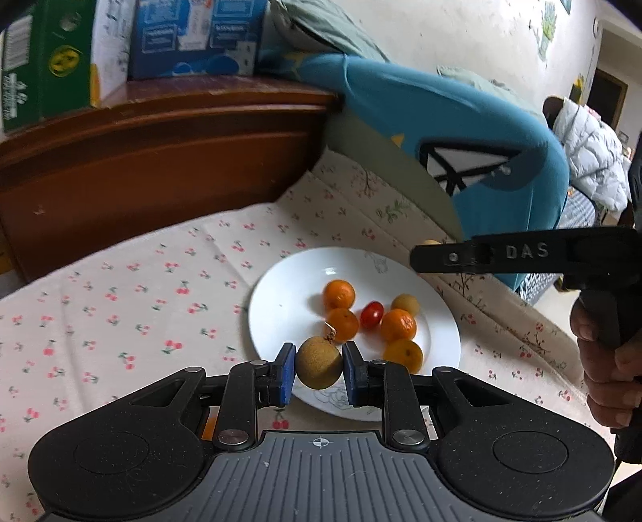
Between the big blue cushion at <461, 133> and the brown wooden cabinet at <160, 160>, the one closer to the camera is the big blue cushion.
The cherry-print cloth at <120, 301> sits 240 millimeters from the camera.
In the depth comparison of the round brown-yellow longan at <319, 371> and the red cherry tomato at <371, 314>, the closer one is the round brown-yellow longan.
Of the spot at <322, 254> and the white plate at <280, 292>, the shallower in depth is the white plate at <280, 292>.
